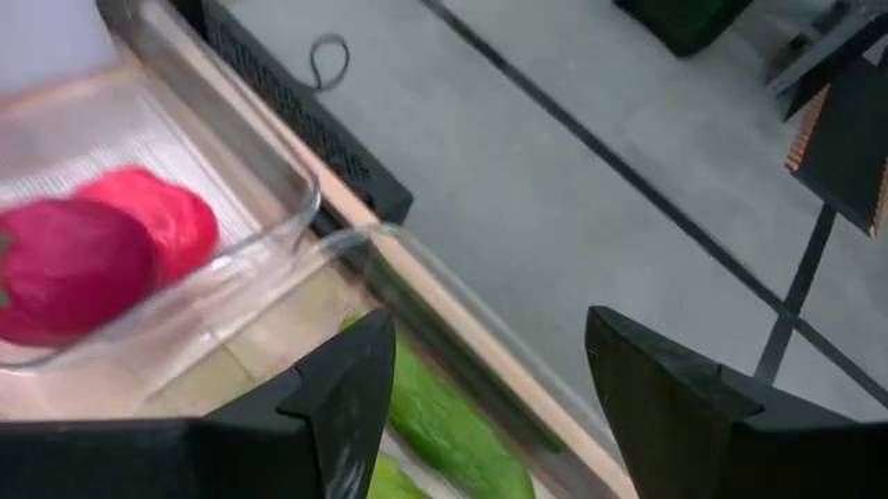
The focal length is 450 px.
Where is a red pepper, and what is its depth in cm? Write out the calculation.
Position in the image: (78, 251)
Edges: (79, 200), (79, 337)
Apparent span = 337 - 200 = 137 px
Physical span: about 5.8 cm
Distance from the camera = focal length * physical span / apparent span = 450 * 5.8 / 137 = 19.1 cm
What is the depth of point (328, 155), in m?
0.69
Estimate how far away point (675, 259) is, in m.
1.60
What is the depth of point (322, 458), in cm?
6.2
